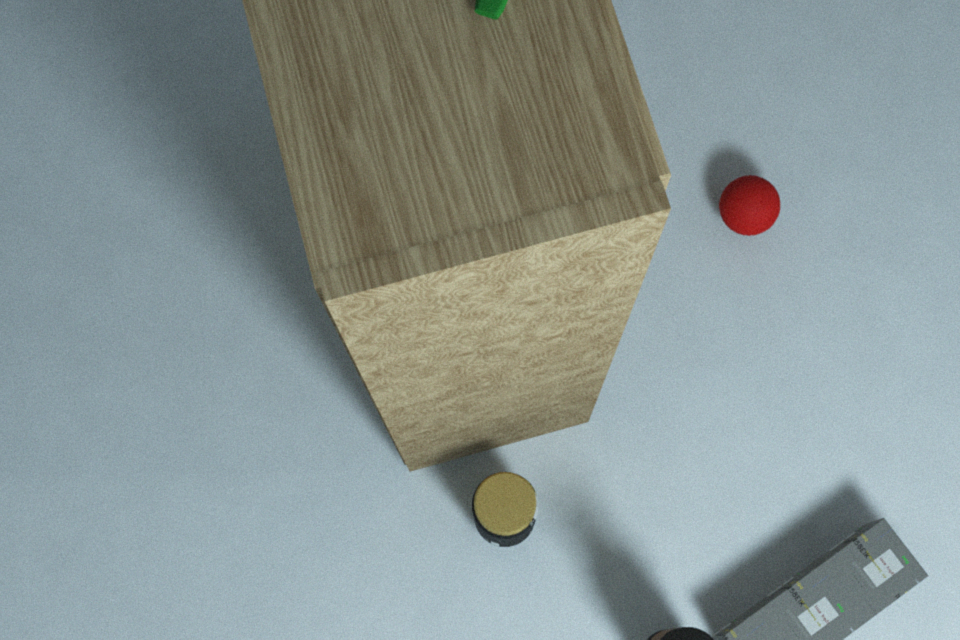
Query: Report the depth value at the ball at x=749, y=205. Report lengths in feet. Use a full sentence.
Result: The z-distance from the camera to the ball at x=749, y=205 is 4 feet.
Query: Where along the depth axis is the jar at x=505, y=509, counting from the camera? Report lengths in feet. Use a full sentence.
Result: The jar at x=505, y=509 lies at roughly 4 feet from the camera.
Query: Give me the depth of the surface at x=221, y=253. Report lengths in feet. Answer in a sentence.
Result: The camera's distance to the surface at x=221, y=253 comes out to 5 feet.
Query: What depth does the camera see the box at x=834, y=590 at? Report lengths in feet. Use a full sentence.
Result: From where the picture was taken, the box at x=834, y=590 is about 4 feet away.
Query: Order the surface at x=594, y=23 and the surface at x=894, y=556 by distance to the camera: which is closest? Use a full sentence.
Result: Measured from the camera, the closer of the surface at x=594, y=23 and the surface at x=894, y=556 is the surface at x=594, y=23.
